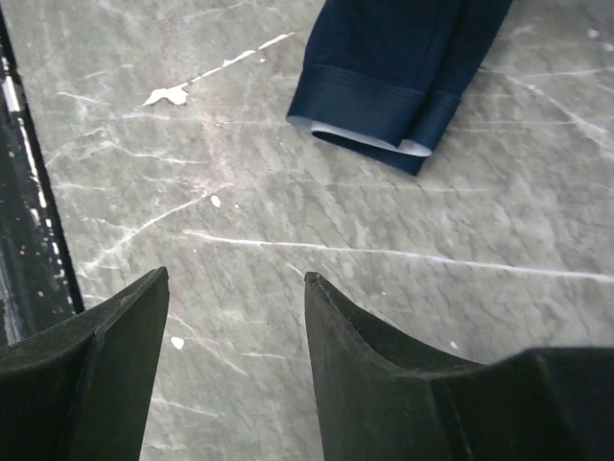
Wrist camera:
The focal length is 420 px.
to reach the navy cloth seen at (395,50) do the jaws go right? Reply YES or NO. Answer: YES.
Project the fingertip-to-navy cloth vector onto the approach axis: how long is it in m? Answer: 0.13 m ahead.
